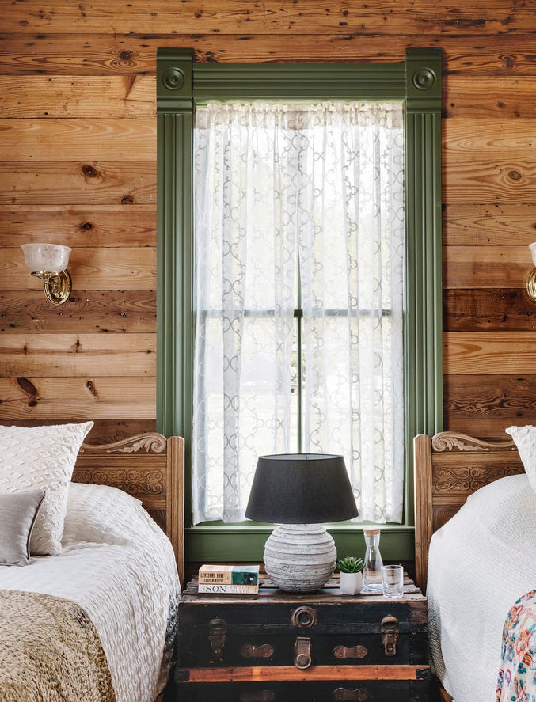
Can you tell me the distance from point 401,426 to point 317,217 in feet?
2.91

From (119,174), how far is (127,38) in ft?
1.79

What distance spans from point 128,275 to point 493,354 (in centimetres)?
148

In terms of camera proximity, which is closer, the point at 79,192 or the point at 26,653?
the point at 26,653

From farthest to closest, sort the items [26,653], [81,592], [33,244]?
[33,244]
[81,592]
[26,653]

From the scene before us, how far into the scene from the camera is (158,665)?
2084mm

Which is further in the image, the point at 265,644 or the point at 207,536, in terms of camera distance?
the point at 207,536

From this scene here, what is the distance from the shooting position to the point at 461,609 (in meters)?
1.95

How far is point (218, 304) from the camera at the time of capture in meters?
2.77

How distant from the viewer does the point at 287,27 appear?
111 inches

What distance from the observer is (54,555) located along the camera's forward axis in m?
2.05

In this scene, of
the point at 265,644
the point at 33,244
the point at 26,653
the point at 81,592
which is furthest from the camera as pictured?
the point at 33,244

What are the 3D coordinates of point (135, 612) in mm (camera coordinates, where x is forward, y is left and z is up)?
(1893, 367, -725)

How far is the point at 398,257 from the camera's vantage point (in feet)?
9.03

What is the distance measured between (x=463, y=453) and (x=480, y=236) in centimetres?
87

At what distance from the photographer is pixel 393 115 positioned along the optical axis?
2.81 metres

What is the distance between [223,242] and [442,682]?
5.80 ft

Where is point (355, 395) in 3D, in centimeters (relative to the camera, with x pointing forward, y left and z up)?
(268, -34, -17)

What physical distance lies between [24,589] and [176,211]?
1.61 metres

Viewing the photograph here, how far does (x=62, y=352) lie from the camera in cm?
276

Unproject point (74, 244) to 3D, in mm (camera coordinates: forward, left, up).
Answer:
(2792, 764, 416)

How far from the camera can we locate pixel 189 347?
107 inches

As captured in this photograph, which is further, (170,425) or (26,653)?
(170,425)
